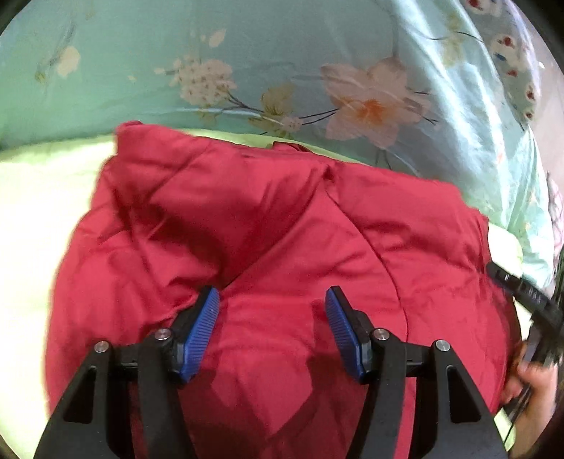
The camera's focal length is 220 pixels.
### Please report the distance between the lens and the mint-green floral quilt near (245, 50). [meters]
The mint-green floral quilt near (245, 50) has a depth from the camera of 0.132 meters.

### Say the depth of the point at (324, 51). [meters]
The distance from the camera to the point at (324, 51) is 0.136 meters.

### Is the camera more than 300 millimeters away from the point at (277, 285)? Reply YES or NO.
NO

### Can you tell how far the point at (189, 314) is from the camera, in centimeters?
Relative to the camera, the point at (189, 314) sits at a depth of 8.3 centimeters.

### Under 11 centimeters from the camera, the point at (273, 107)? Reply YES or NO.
NO

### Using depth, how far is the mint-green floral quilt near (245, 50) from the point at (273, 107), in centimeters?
In the real scene, the mint-green floral quilt near (245, 50) and the point at (273, 107) are separated by 6.0 centimeters, point to point.

